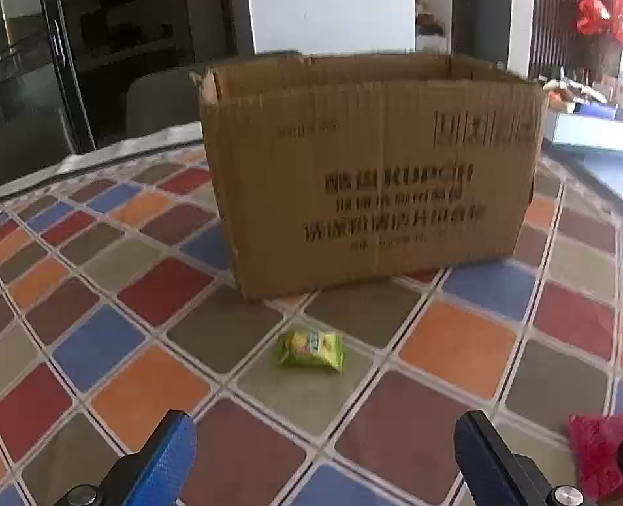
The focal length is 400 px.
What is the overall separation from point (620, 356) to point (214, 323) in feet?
0.99

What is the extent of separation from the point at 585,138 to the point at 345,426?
2.59 meters

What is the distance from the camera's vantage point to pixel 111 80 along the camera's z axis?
9.428 ft

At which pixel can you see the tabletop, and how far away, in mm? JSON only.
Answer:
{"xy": [3, 421], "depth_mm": 217}

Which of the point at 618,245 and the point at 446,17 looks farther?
the point at 446,17

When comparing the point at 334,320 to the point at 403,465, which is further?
the point at 334,320

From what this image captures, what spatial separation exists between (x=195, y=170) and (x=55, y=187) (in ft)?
0.91

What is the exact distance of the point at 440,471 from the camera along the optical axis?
18.0 cm

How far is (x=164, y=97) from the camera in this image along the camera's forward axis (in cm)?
70.5

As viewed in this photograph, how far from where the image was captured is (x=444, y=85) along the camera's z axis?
21.7 centimetres

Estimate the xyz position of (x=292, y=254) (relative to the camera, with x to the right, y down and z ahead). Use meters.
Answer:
(-0.013, 0.001, 0.274)

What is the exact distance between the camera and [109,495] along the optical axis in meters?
0.07

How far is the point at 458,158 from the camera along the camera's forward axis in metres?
0.25

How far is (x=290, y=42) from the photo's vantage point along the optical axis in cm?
130.2

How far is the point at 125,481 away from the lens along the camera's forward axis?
7.2 centimetres

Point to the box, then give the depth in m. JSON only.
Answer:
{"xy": [372, 173], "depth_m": 0.246}

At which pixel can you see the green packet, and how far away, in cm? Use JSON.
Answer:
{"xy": [310, 349], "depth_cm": 23.8}

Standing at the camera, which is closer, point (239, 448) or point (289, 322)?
point (239, 448)

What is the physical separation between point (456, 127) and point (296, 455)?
8.56 inches

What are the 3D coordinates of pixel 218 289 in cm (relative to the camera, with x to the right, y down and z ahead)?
(-7.4, 2.8, 31.5)
